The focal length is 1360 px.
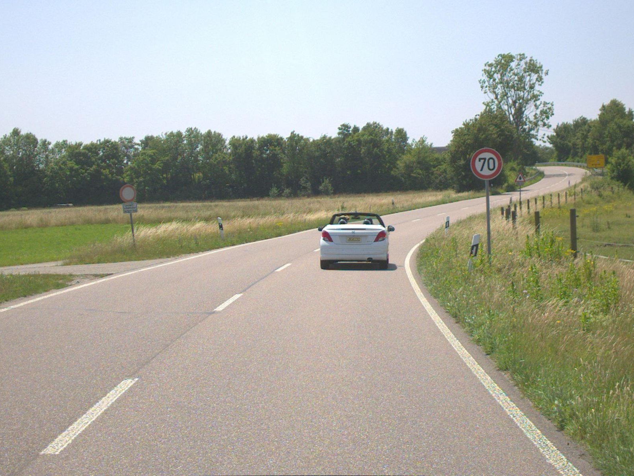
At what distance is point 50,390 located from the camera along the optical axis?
1176cm

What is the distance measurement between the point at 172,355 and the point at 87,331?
118 inches

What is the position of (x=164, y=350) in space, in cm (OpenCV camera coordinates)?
(-167, 123, 1490)

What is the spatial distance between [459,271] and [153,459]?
18633 mm

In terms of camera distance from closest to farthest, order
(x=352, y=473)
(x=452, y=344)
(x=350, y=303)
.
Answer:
1. (x=352, y=473)
2. (x=452, y=344)
3. (x=350, y=303)

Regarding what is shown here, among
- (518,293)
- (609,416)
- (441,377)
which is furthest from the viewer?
(518,293)

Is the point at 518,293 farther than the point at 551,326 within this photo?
Yes

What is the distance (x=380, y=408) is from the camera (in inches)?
418

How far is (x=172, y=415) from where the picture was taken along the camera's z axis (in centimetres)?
1029

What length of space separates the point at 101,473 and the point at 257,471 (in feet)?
3.04

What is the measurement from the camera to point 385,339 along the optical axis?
16.2 m

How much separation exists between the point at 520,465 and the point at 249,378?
4522mm

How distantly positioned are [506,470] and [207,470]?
1.81 m

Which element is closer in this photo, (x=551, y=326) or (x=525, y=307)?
(x=551, y=326)

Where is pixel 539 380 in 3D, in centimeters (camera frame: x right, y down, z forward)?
(189, 120, 1157)

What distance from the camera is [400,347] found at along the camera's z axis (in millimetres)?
15241

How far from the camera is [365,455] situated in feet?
28.5

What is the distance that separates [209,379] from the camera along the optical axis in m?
12.5

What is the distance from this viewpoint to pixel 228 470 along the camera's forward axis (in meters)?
8.29

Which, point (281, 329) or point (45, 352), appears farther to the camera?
point (281, 329)

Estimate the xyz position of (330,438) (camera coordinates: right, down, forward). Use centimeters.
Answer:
(9, 137, 934)

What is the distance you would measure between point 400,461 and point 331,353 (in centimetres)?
618

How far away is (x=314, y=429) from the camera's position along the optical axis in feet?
31.5
